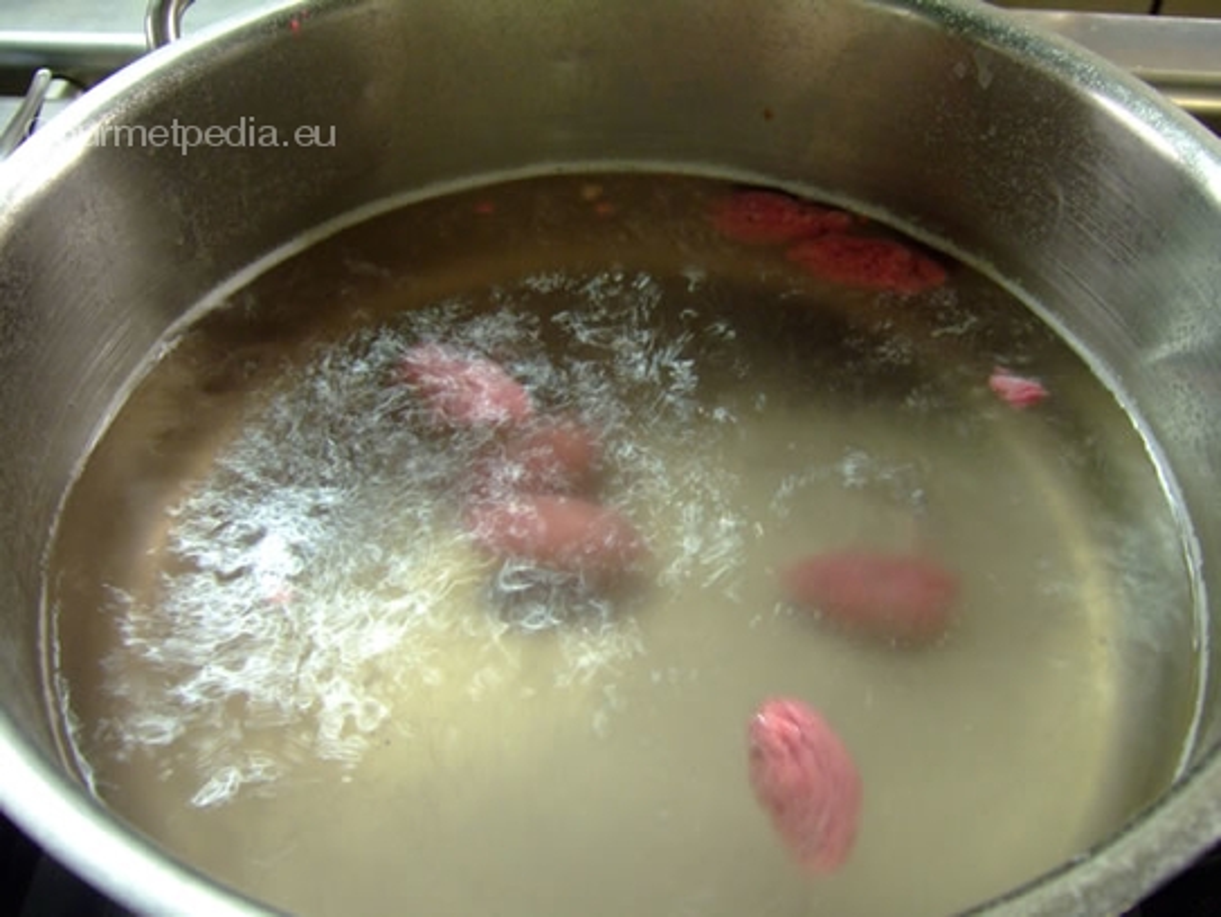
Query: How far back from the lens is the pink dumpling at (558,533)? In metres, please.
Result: I'd estimate 0.410 metres.
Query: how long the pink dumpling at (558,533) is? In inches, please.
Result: Estimated 1.7 inches.
